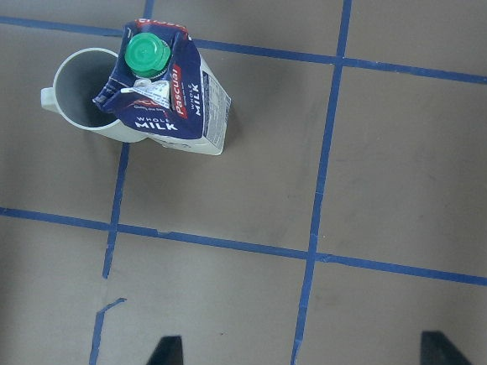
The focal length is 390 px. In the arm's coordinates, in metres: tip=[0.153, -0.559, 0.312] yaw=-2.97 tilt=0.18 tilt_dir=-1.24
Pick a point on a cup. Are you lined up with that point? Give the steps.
Cup: at (82, 75)
Where the gripper would land: (289, 267)
Gap right in the picture ≈ -0.216 m
Gap up in the picture ≈ 0.214 m
Picture right, in the arm's axes = (cos(yaw), sin(yaw)) = (cos(-2.97), sin(-2.97)) = (-0.985, -0.171)
Picture up, in the arm's axes = (-sin(yaw), cos(yaw)) = (0.171, -0.985)
Move = gap right × picture right + gap up × picture up = -0.216 × (-0.985, -0.171) + 0.214 × (0.171, -0.985) = (0.249, -0.174) m
Goal = tip + move = (0.153, -0.559) + (0.249, -0.174) = (0.402, -0.733) m
Length of the move = √(0.249² + (-0.174)²) = 0.304 m
Lined up (within 0.02 m)? 0.304 ≥ 0.02, so no
